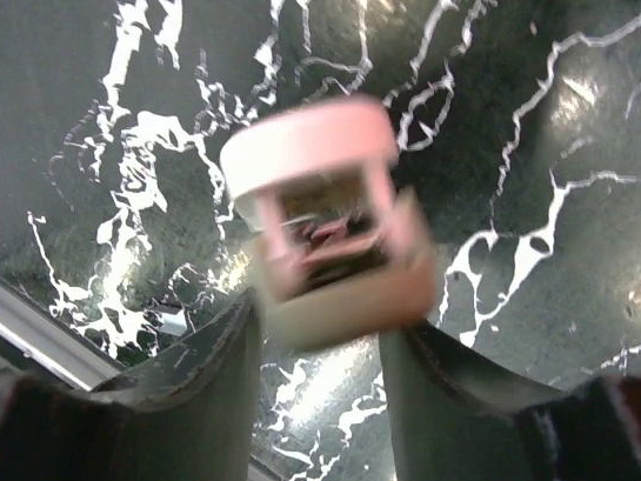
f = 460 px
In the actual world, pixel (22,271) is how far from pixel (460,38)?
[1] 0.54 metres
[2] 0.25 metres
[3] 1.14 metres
[2]
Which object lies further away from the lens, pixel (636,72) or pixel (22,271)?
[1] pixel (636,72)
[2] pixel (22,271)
[2]
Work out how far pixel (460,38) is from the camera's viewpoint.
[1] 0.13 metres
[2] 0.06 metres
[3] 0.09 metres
[1]
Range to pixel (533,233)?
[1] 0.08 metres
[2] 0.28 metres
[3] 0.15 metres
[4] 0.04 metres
[3]
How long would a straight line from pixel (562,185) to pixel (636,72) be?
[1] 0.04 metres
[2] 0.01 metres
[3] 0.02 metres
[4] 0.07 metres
[1]
